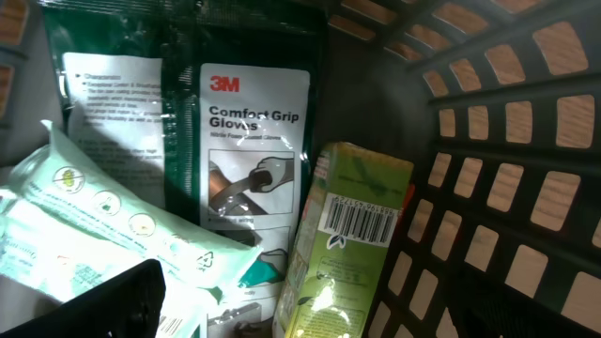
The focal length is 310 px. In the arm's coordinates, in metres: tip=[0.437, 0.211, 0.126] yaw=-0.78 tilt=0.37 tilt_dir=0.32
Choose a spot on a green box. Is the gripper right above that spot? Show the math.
Green box: at (353, 206)
Spot straight below the gripper: (275, 206)
Offset right in the image: about 0.034 m
Offset up in the image: about 0.010 m
Image right, in the arm's axes = (cos(yaw), sin(yaw)) = (cos(-0.78), sin(-0.78)) = (0.711, -0.703)
Image up, in the arm's axes = (-sin(yaw), cos(yaw)) = (0.703, 0.711)
Move = offset right * image right + offset up * image up = 0.034 * (0.711, -0.703) + 0.010 * (0.703, 0.711) = (0.031, -0.017) m
Goal = tip + move = (0.437, 0.211) + (0.031, -0.017) = (0.468, 0.194) m
Length of the move = sqrt(0.031^2 + (-0.017)^2) = 0.035 m
Lined up (within 0.02 m)? 0.035 >= 0.02, so no
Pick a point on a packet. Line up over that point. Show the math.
Packet: at (57, 178)
Spot straight below the gripper: (275, 206)
Offset right in the image: about -0.105 m
Offset up in the image: about 0.022 m
Image right, in the arm's axes = (cos(yaw), sin(yaw)) = (cos(-0.78), sin(-0.78)) = (0.711, -0.703)
Image up, in the arm's axes = (-sin(yaw), cos(yaw)) = (0.703, 0.711)
Move = offset right * image right + offset up * image up = -0.105 * (0.711, -0.703) + 0.022 * (0.703, 0.711) = (-0.059, 0.089) m
Goal = tip + move = (0.437, 0.211) + (-0.059, 0.089) = (0.378, 0.300) m
Length of the move = sqrt((-0.059)^2 + 0.089^2) = 0.107 m
Already lined up (within 0.02 m)? 0.107 >= 0.02, so no
